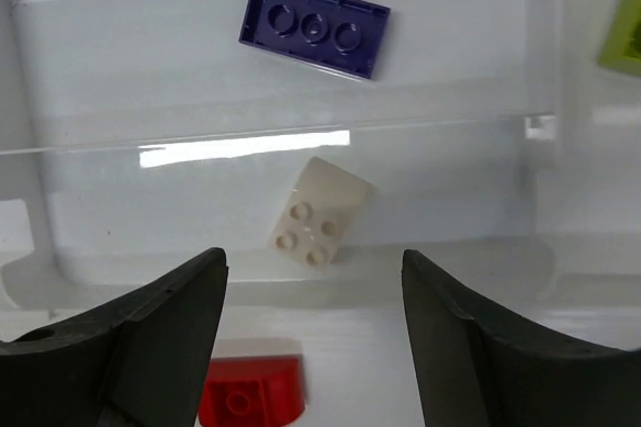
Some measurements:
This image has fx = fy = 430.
> Which direction and how far sideways to align the fingertips with the tray seen at (101, 87)? (in cm) Answer in JSON. Use signs: + is right.
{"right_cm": -11.5}
> how far is the hand from the purple-blue brick seen at (315, 25) at the finger tips
(in cm) Answer in JSON.
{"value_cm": 11.3}
> What's the range from the camera to the tray seen at (101, 87)? (in cm) Answer in JSON.
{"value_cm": 22.5}
